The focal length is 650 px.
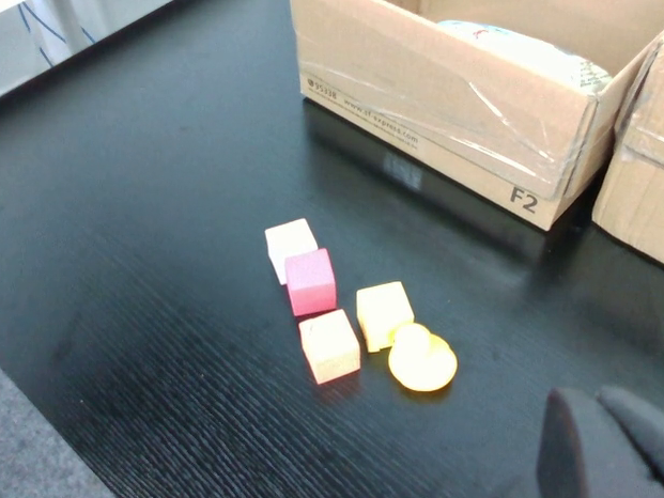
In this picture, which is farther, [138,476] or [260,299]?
[260,299]

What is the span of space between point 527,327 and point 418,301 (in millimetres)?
89

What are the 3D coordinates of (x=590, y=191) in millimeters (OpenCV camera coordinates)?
(242, -53, 611)

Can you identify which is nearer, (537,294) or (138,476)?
(138,476)

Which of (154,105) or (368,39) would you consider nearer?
(368,39)

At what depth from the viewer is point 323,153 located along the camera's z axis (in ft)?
2.136

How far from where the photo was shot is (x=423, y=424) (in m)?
0.471

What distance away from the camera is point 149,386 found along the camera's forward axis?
49.7 cm

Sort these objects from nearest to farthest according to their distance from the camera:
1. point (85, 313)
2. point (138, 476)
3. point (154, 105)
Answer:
point (138, 476) → point (85, 313) → point (154, 105)

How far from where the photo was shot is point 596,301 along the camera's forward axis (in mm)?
537

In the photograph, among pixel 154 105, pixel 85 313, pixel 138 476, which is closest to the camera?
pixel 138 476

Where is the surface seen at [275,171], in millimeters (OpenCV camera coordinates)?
(-55, -76, 636)

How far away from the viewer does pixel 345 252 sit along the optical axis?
1.879ft

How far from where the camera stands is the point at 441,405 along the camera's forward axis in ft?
1.578

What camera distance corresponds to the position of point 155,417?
1.576ft

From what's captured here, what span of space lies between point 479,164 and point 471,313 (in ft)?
0.472

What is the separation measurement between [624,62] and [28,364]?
0.625 m

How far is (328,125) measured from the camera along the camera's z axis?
2.220 feet

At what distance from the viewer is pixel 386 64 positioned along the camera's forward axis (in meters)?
0.583

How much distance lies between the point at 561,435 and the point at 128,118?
2.157 feet

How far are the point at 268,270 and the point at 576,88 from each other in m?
0.282

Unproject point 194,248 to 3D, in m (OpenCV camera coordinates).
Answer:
(-0.123, 0.000, 0.580)

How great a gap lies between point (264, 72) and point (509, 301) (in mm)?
382
